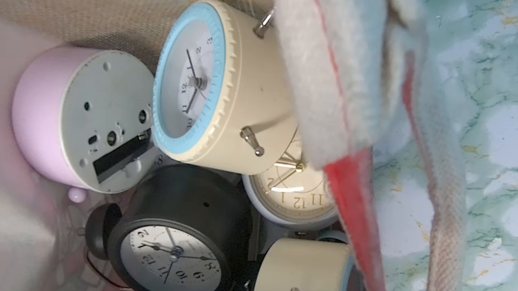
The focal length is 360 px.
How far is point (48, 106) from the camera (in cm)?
19.8
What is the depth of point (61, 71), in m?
0.203
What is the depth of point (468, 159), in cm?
28.0
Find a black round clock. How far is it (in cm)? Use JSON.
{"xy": [176, 243], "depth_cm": 22.4}
